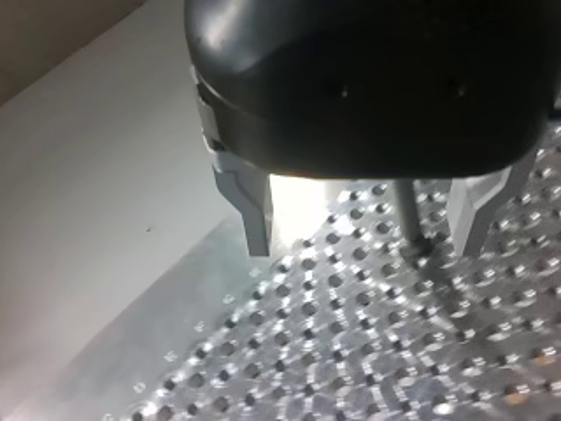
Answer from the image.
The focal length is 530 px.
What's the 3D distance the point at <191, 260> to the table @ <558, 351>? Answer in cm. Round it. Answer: 20 centimetres
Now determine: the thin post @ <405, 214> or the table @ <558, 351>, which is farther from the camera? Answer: the thin post
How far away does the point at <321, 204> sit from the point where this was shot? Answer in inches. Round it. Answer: 12 inches
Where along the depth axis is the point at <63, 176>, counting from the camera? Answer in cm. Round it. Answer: 173 centimetres
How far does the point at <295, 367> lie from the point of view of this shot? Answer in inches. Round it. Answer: 10 inches
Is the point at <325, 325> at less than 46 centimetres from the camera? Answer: yes
